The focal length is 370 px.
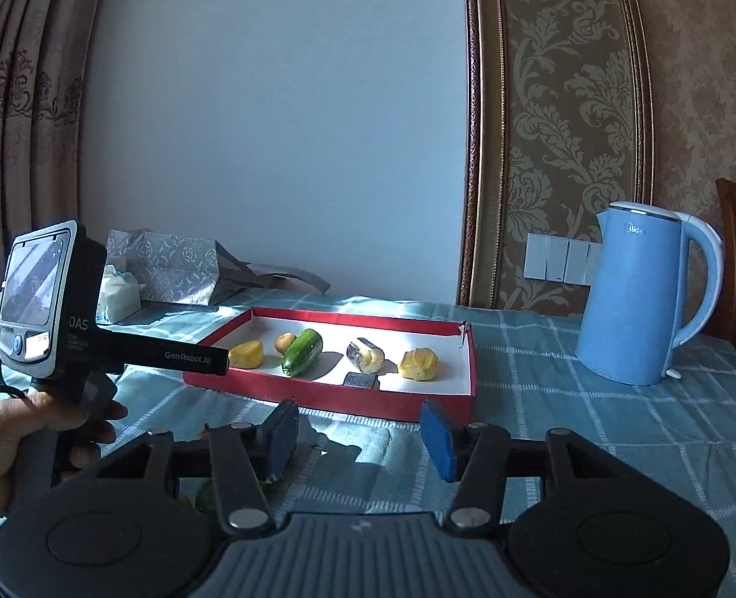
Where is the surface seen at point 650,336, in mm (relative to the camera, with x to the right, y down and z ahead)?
(367, 44, 391)

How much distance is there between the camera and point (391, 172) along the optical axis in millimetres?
799

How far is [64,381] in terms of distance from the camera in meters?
0.166

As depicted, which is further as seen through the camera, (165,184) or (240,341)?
(165,184)

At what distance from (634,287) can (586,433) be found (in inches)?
8.29

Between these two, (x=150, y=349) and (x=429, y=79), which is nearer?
(x=150, y=349)

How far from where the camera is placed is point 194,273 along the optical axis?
62.6 cm

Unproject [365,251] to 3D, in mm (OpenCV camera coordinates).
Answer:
(-6, -108, 858)

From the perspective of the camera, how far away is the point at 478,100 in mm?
634

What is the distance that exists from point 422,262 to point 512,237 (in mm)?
214

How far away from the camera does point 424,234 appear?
0.817m

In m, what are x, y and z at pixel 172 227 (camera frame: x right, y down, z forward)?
(-0.554, -0.208, 0.967)

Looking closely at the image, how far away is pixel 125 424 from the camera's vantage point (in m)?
0.300

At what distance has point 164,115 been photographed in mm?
888

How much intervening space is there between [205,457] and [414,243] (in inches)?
30.61

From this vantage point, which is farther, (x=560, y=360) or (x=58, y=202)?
(x=58, y=202)

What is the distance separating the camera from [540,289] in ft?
2.335

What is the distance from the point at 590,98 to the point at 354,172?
0.547m

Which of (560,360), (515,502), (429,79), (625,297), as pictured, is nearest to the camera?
(515,502)

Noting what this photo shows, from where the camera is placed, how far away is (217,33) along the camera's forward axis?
31.15 inches

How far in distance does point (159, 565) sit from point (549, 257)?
2.519ft

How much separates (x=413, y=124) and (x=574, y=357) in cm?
57.4

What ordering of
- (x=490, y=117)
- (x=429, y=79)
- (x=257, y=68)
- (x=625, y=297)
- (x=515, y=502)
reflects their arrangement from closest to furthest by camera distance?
1. (x=515, y=502)
2. (x=625, y=297)
3. (x=490, y=117)
4. (x=429, y=79)
5. (x=257, y=68)
